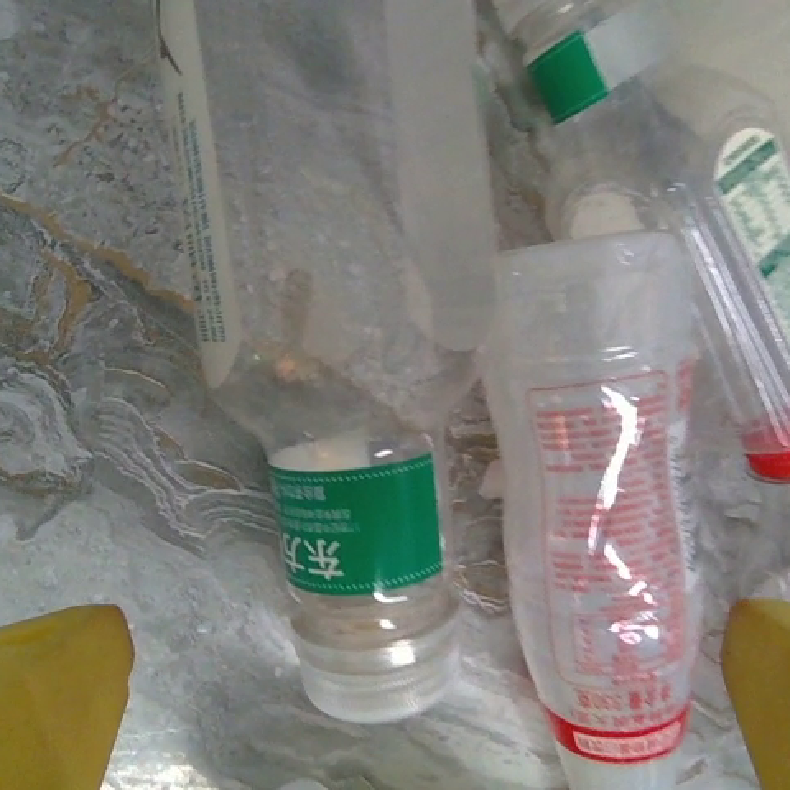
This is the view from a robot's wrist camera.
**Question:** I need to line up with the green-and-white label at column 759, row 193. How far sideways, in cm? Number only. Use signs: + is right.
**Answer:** +9.1

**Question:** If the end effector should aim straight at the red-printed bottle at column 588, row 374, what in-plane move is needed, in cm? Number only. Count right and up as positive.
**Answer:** (+3.8, +1.2)

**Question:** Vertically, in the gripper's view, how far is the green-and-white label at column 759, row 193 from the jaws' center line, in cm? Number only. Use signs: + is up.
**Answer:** +4.6

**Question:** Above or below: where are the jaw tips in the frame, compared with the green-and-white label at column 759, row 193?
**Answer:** below

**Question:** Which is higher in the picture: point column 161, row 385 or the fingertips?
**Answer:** point column 161, row 385

